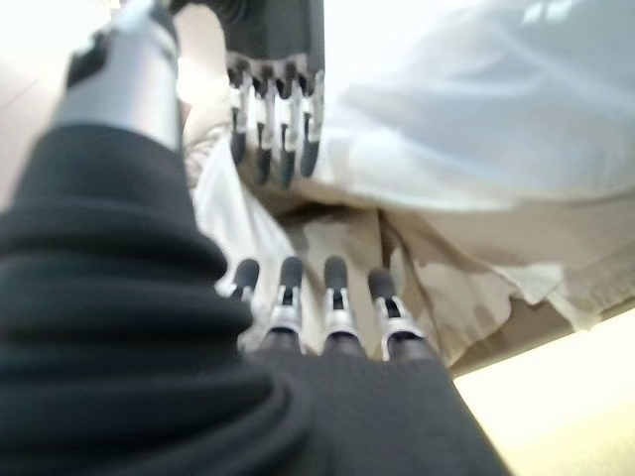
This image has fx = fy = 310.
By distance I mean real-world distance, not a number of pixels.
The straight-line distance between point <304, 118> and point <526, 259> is twelve inches.
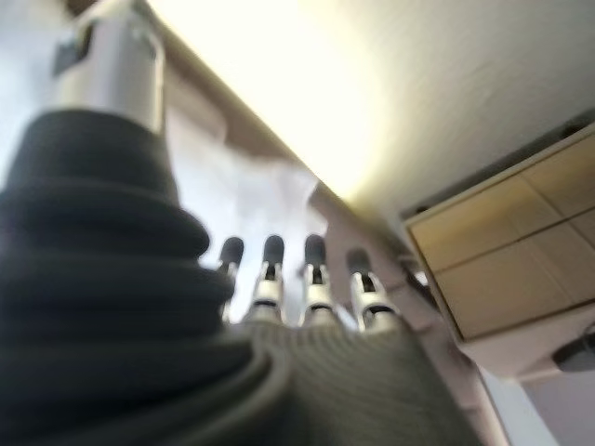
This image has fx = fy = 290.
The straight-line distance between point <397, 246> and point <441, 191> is five inches.
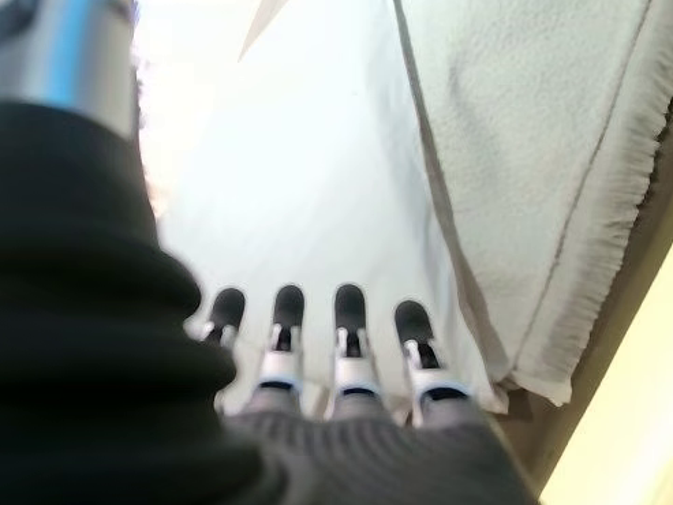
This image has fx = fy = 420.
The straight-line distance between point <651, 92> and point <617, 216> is five inches.
